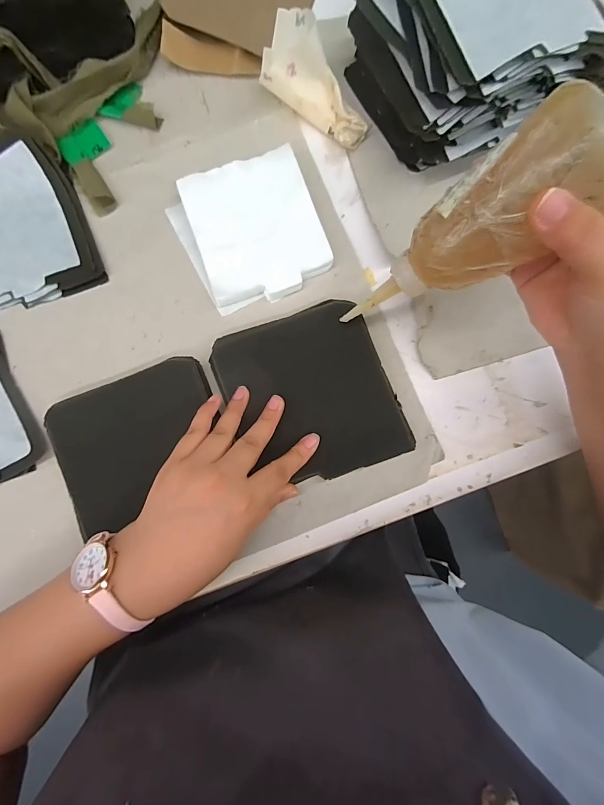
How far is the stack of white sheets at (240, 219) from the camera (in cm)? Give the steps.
Opposite edges: (223, 165), (276, 300)
Actual size ~ 12.8 cm
Apparent size = sqrt((276 - 223)**2 + (300 - 165)**2) = 145 px
Focal length ~ 350 px
Distance from the camera = focal length * actual size / apparent size = 350 * 12.8 / 145 = 30.9 cm
